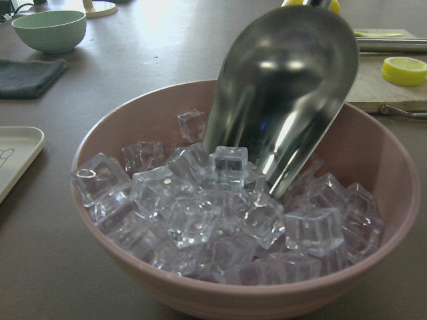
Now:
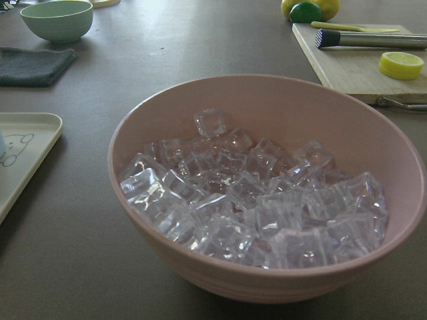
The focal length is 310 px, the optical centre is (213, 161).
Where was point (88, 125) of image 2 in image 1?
[72, 138]
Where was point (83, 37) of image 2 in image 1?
[77, 47]
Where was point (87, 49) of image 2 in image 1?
[79, 59]
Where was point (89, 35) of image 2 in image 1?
[83, 44]
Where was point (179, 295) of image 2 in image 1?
out of view
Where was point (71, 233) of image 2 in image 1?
[42, 259]
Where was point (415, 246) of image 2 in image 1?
[423, 274]
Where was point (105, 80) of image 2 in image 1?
[95, 91]
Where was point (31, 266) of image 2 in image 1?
out of view
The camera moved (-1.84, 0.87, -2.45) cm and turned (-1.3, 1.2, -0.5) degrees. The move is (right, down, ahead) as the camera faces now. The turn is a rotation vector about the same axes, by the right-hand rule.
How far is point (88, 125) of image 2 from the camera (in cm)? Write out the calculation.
Match in image 1: (72, 138)
Lens distortion: small
Corrected for the turn = (72, 138) rotated by (1.3, -1.2, 0.5) degrees = (64, 129)
Disparity in x = 64 - 88 = -24 px
Pixels from centre = 64 - 213 = -149 px
Depth = (focal length * move right - pixels from centre * move ahead) / disparity = (310 * (-1.84) - (-149) * (-2.45)) / (-24) = (-570.4 - 365.05) / (-24) = -935.45 / (-24) = 39.0 cm
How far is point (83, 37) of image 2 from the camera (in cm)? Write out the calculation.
Match in image 1: (77, 47)
Lens distortion: small
Corrected for the turn = (77, 47) rotated by (1.3, -1.2, 0.5) degrees = (69, 37)
Disparity in x = 69 - 83 = -14 px
Pixels from centre = 69 - 213 = -144 px
Depth = (focal length * move right - pixels from centre * move ahead) / disparity = (310 * (-1.84) - (-144) * (-2.45)) / (-14) = (-570.4 - 352.8) / (-14) = -923.2 / (-14) = 65.9 cm
